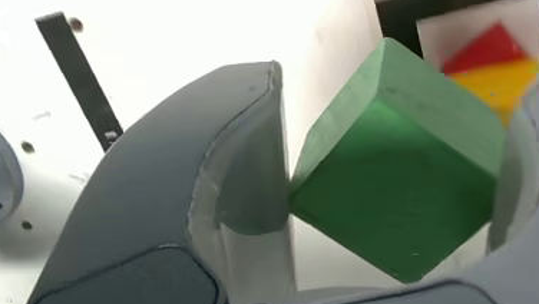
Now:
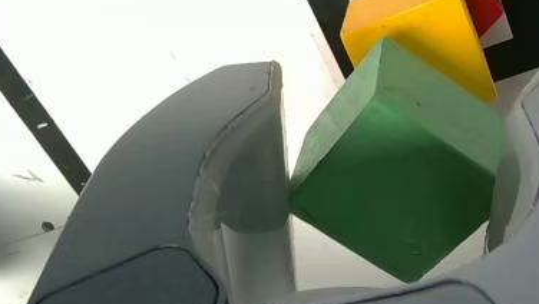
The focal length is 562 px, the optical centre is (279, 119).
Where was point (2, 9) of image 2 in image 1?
[97, 27]
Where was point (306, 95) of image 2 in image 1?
hidden
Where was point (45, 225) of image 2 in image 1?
hidden
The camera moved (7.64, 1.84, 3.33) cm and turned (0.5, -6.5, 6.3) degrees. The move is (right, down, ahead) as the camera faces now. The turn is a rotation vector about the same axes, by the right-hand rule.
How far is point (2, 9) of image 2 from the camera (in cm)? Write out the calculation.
Match in image 1: (97, 27)
Lens distortion: small
Without the rotation = (97, 27) rotated by (-0.5, 6.5, -6.3) degrees = (157, 51)
Shift in x = 157 - 2 = 155 px
Pixels from centre = 157 - 279 = -122 px
Depth = (focal length · move right - pixels from centre · move ahead) / shift = (562 · 7.64 - (-122) · 3.33) / 155 = (4293.68 - (-406.26)) / 155 = 4699.94 / 155 = 30.3 cm
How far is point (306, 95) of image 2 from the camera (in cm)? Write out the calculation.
Match in image 1: hidden, so can't triangulate
Estimated depth ≈ 28.6 cm
